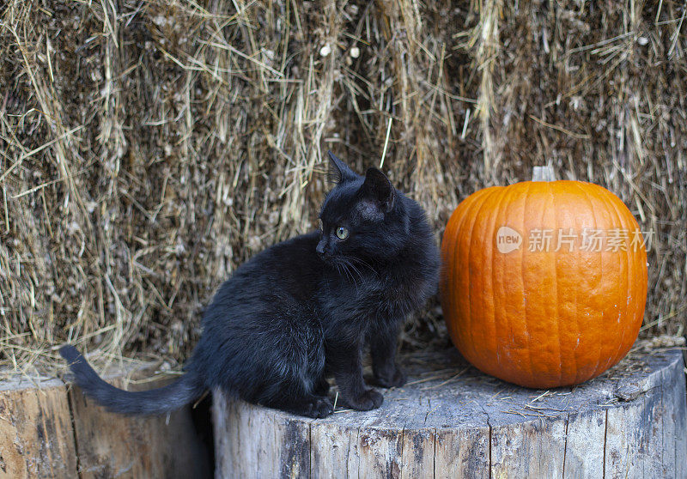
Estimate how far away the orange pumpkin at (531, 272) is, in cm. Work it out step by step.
Endpoints: (543, 181), (543, 389)
Actual size ≈ 25.0 cm
Size in the image = 389 - 181 = 208 px
Focal length ≈ 1230 px
Distance = focal length * actual size / size in the image = 1230 * 25.0 / 208 = 147.8 cm
